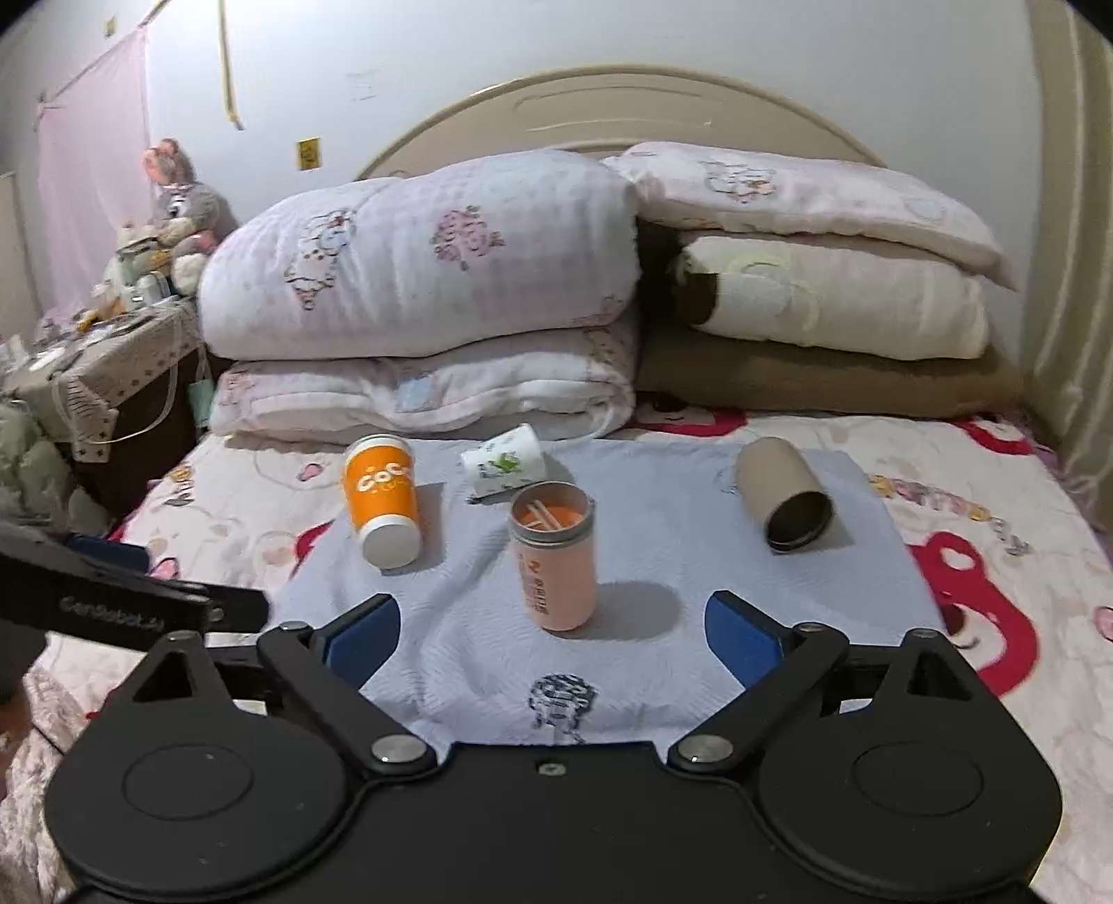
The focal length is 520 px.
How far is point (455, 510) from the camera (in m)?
0.570
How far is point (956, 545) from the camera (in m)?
0.466
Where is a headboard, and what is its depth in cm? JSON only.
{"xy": [597, 111], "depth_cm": 86.5}
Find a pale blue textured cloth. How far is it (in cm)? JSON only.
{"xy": [473, 670], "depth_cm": 39.1}
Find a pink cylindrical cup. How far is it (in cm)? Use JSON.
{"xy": [550, 516], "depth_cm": 38.3}
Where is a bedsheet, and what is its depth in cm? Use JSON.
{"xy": [991, 485], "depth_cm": 52.7}
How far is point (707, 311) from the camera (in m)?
0.651
